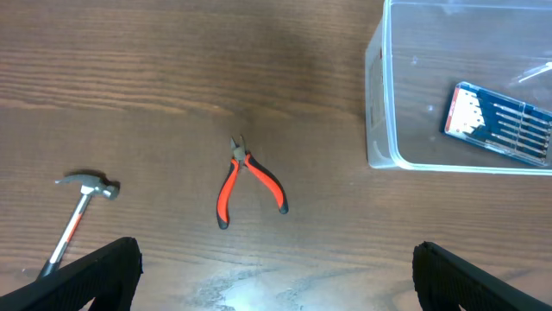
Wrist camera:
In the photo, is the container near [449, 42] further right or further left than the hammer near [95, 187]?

right

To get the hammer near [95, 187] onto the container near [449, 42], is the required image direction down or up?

up

